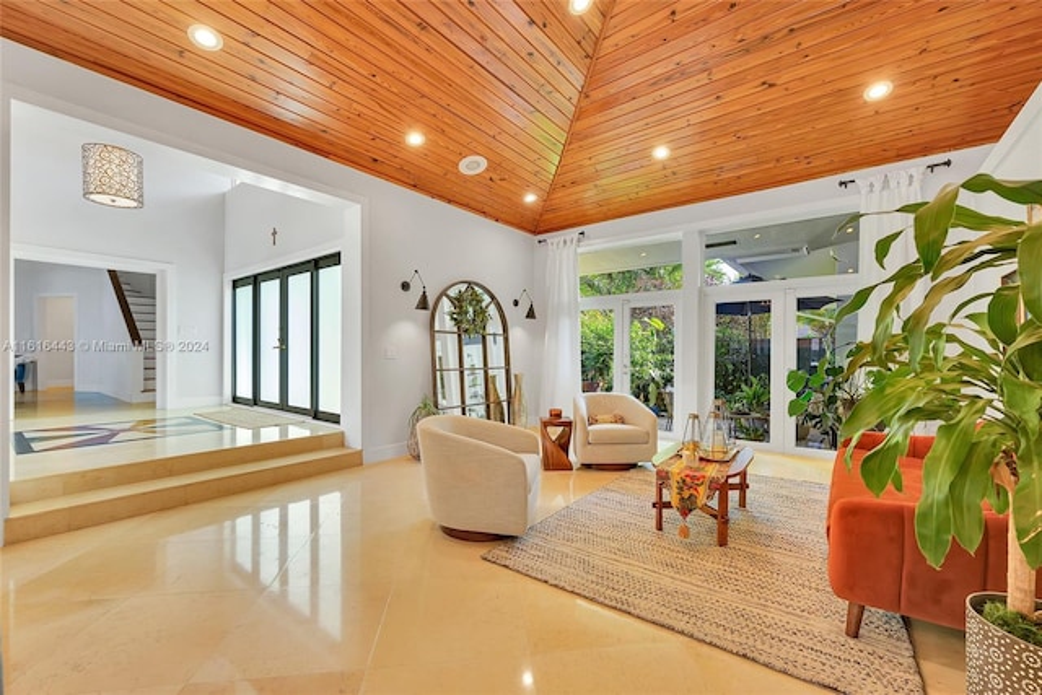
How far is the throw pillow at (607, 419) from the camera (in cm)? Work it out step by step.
Endpoints: (588, 419), (624, 419)
Actual size ≈ 36.3 cm
Size in the image = 624 - 588 = 36 px
Focal length ≈ 440 px
Distance from the camera = focal length × actual size / size in the image = 440 × 36.3 / 36 = 443.7 cm
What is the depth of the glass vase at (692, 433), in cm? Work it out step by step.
Endpoints: (695, 412), (689, 452)
Actual size ≈ 28.2 cm
Size in the image = √((695 - 689)² + (452 - 412)²) = 40 px
Distance from the camera = focal length × actual size / size in the image = 440 × 28.2 / 40 = 310.2 cm
